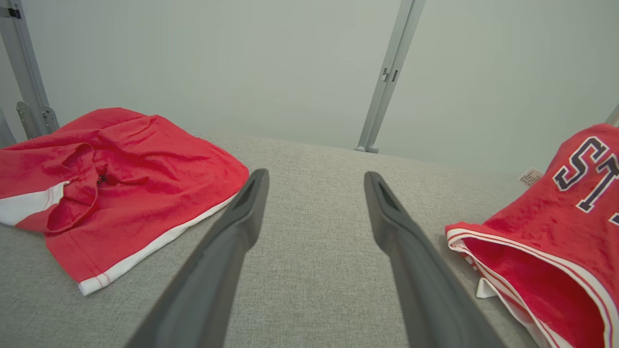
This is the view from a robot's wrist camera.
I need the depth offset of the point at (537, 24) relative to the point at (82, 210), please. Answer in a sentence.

Seen from the camera, the point at (537, 24) lies further off than the point at (82, 210) by about 0.430 m.

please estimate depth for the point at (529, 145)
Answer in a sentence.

The distance from the camera to the point at (529, 145) is 0.872 m.

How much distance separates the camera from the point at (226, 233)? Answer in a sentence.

The scene depth at the point at (226, 233) is 0.073 m.

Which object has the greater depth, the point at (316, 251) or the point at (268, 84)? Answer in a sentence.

Of the point at (316, 251) and the point at (268, 84), the more distant from the viewpoint is the point at (268, 84).

